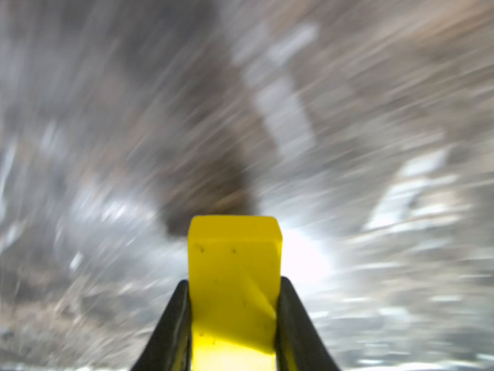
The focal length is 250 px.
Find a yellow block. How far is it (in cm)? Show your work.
Position in the image: (235, 245)
Opposite edges: (190, 295), (278, 295)
Apparent size = 278 − 190 = 88 px
Physical size ≈ 2.9 cm
Depth = focal length × physical size / apparent size = 250 × 2.9 / 88 = 8.2 cm
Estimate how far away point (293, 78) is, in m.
0.101
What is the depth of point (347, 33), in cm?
9.8
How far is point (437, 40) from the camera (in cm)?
10.2
